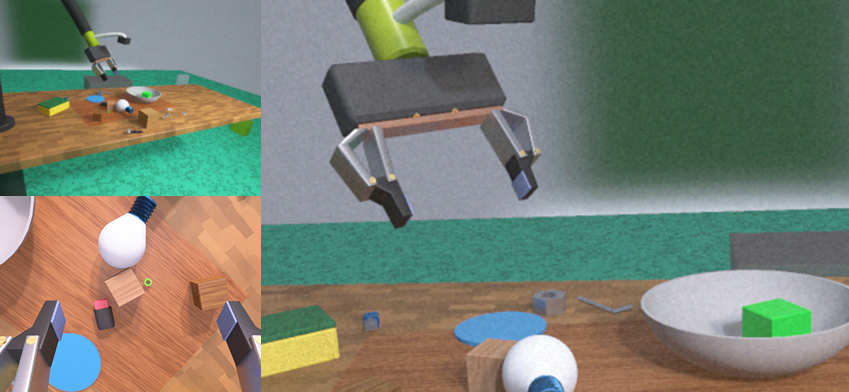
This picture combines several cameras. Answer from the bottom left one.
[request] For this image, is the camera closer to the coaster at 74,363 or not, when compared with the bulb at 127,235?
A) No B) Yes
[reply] A)
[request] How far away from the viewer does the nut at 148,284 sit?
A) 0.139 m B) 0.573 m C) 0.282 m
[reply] C)
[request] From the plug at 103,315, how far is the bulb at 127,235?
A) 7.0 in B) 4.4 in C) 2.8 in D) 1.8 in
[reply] B)
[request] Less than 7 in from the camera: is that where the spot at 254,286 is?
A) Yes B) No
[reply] B)
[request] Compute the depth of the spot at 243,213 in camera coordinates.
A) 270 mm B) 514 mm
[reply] A)
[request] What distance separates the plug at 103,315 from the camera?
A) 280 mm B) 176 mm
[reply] A)
